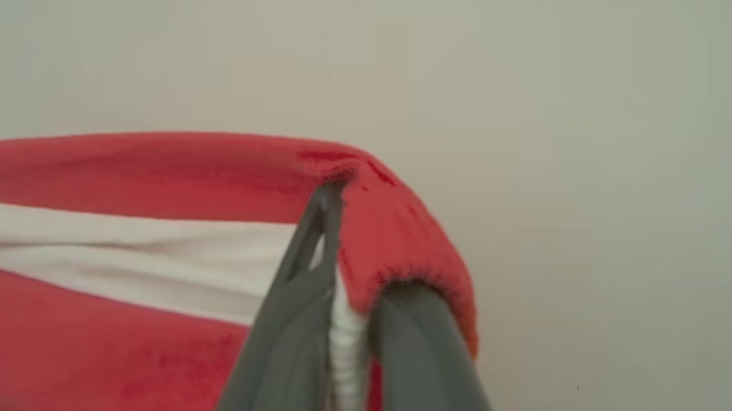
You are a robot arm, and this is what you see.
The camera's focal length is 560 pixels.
Query: how far between point 726,87 and point 532,24
Give it in inches.
Result: From point 726,87 to point 532,24 it is 4.7 inches.
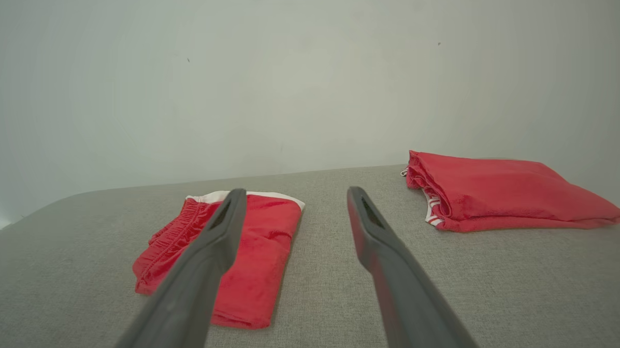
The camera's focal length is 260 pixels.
Query: how far between point 43,74 and point 485,306
Give it in inches.
Result: From point 43,74 to point 485,306 it is 42.2 inches.
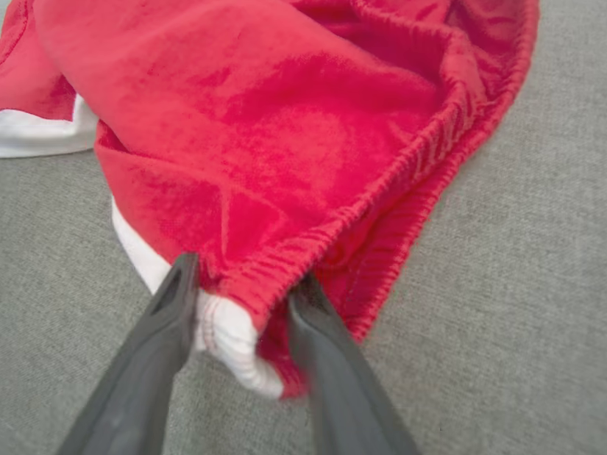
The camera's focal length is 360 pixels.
Query: how far between point 578,406 and point 454,337
Give it in inches.
Result: From point 578,406 to point 454,337 it is 1.2 inches.
